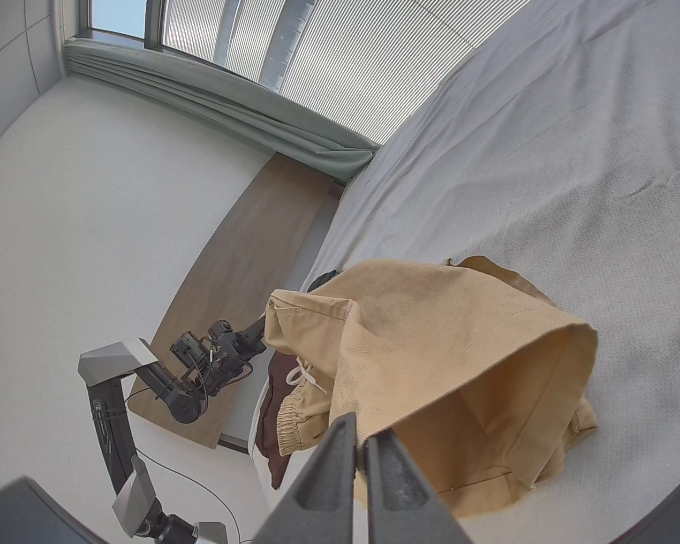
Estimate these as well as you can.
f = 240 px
(1) When you look at this photo, can you tell me which of the two, point (253,448) or point (238,276), is positioned farther away from the camera that took it?
Solution: point (238,276)
(2) If I'm looking through this camera, how far away is point (215,172)? No need to be exact.
Solution: 1226 mm
(3) From the camera, how far is point (178,154)? No need to be exact.
Solution: 1170 mm
(4) What's the range from the camera to point (242,405)? No need to be exact.
Solution: 870 mm
(5) depth from camera for point (171,145)
No need to be exact.
Solution: 1167 mm
(6) Depth of point (196,117) from the viewer? No need to be exact.
Solution: 1299 mm
(7) What is the direct line distance between point (253,448) and point (238,276)? No need to be exact.
Solution: 692 mm
(8) Point (196,117) from point (215,172), distance? No need to be exact.
Solution: 507 mm
